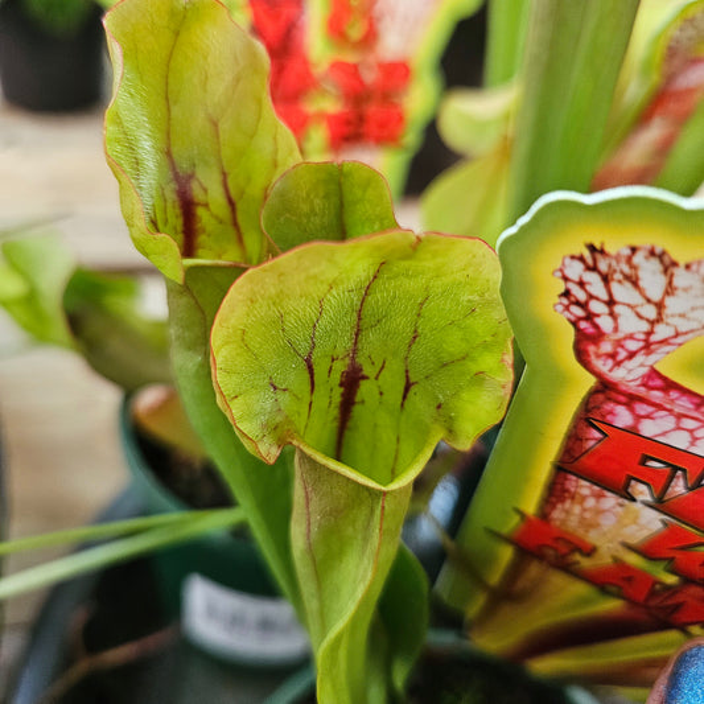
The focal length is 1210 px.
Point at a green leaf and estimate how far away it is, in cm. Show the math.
Location: (362, 410)
Edges: (326, 699), (382, 235)
Apparent size = sqrt((382 - 326)^2 + (699 - 235)^2) = 467 px
True size: about 9.0 cm
Depth = focal length * true size / apparent size = 1210 * 9.0 / 467 = 23.3 cm
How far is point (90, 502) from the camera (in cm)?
45.2
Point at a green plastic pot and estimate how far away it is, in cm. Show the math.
Location: (215, 581)
Edges: (120, 412), (279, 666)
Apparent size = sqrt((279 - 120)^2 + (666 - 412)^2) = 300 px
True size: about 9.2 cm
Depth = focal length * true size / apparent size = 1210 * 9.2 / 300 = 37.1 cm
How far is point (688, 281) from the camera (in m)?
0.218
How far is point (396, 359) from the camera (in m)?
0.238
